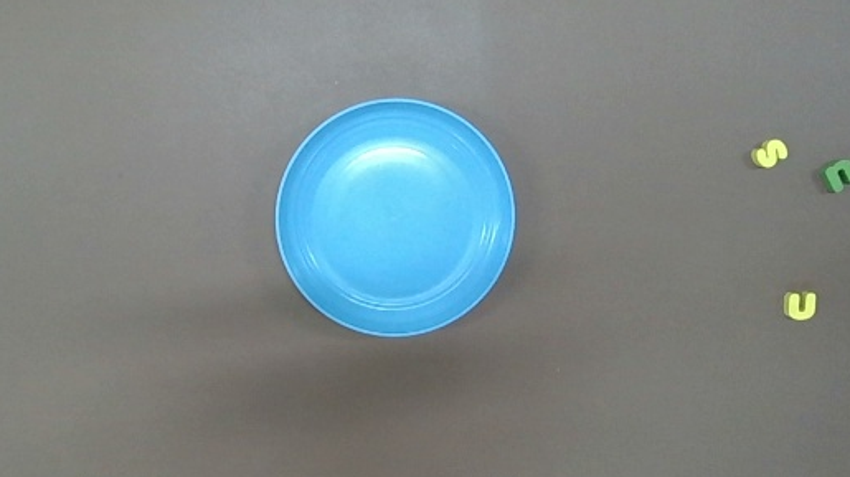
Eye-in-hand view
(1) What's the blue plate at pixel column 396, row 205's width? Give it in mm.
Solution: about 197 mm
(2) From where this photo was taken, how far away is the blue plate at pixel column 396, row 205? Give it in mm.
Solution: about 543 mm
